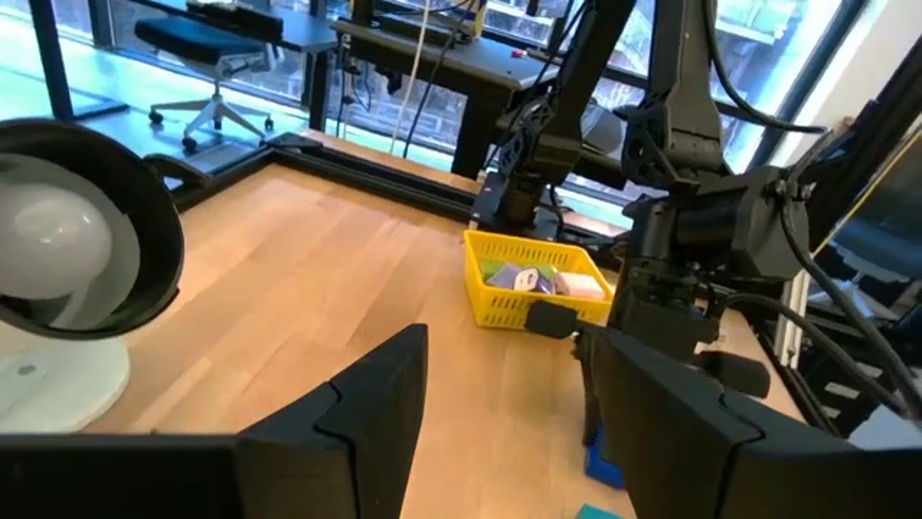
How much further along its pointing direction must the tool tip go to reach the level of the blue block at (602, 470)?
18.5cm
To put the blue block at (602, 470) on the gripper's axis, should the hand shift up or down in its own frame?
down
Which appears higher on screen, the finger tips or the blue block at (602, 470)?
the finger tips
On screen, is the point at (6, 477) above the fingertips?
no
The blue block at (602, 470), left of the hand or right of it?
right
